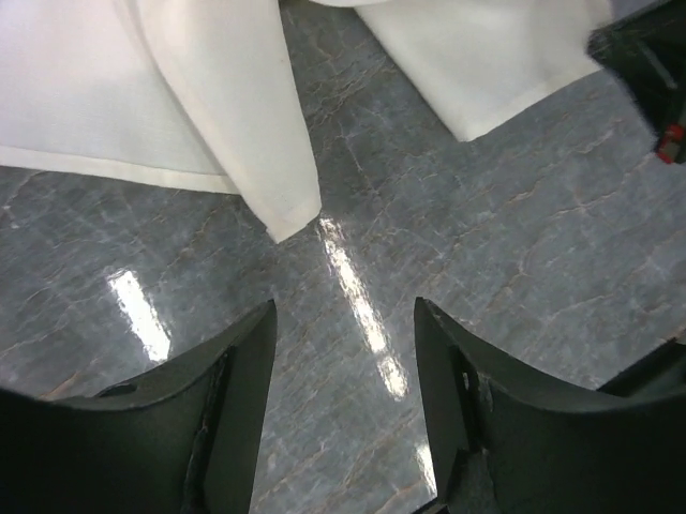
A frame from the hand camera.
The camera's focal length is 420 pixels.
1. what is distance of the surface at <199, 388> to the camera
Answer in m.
0.076 m
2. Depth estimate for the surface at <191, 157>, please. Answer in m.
0.222 m
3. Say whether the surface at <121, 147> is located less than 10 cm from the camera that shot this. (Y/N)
N
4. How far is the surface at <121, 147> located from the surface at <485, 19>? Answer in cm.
22.7 cm
